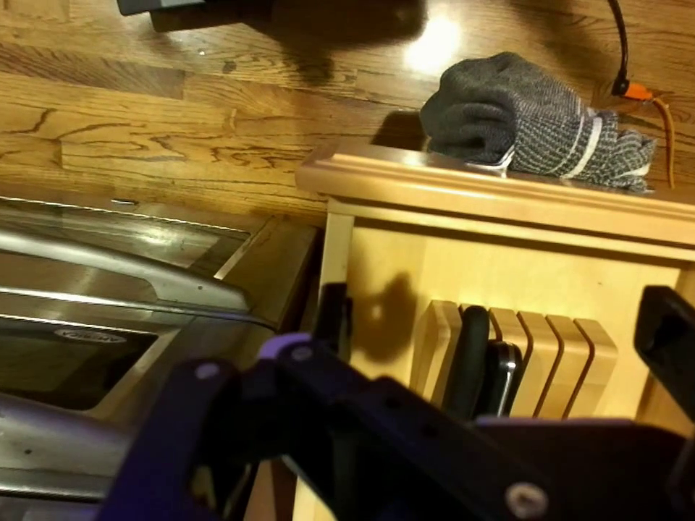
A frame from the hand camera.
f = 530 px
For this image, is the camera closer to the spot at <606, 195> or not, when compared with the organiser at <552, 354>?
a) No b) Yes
b
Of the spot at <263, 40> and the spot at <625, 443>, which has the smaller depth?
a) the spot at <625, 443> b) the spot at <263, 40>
a
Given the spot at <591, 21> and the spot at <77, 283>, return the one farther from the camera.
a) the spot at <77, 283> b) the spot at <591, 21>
b
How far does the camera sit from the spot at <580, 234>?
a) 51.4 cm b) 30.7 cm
b
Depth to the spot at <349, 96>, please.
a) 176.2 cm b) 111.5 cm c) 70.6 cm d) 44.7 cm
b
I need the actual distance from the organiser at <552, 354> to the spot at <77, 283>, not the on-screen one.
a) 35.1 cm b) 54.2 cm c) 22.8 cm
b
